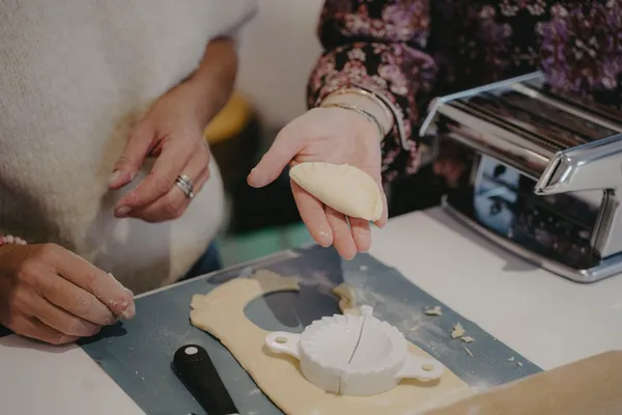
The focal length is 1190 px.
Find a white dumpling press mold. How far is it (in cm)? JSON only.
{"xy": [355, 354], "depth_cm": 99.3}
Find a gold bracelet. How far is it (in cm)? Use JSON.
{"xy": [367, 97], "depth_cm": 119.9}
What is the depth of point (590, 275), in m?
1.13
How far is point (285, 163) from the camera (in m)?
1.07
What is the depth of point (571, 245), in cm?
117.9
